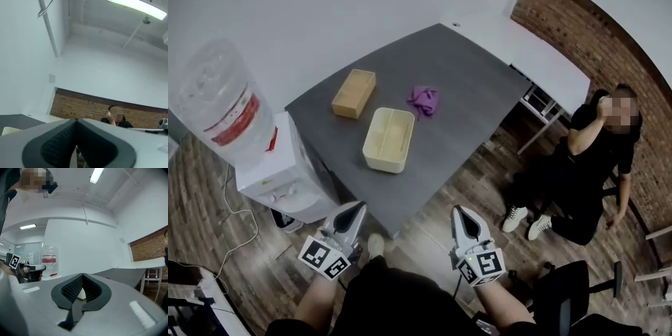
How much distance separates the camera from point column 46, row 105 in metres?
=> 1.95 m.
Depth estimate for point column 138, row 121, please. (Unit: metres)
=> 2.28 m.
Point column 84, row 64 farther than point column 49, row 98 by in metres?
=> 0.37 m.
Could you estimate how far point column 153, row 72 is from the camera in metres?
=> 2.55 m.
